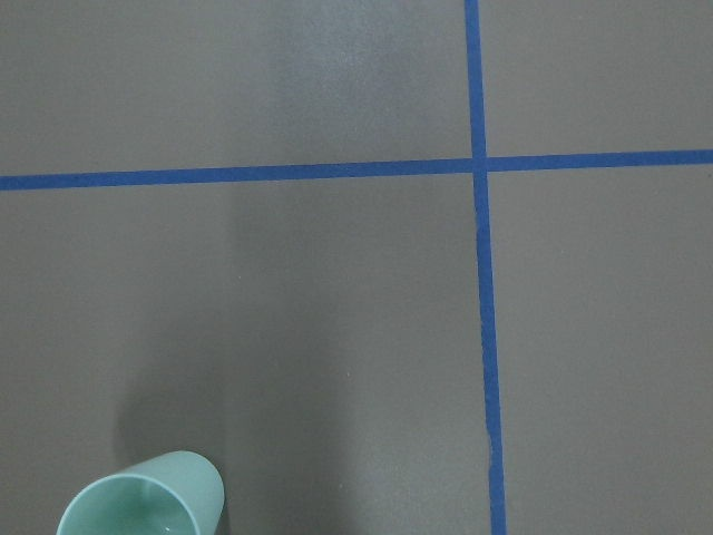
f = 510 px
green cup in view:
Y
depth at the point at x=26, y=303:
0.358 m
the point at x=107, y=114 camera range:
0.368 m
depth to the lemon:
not visible
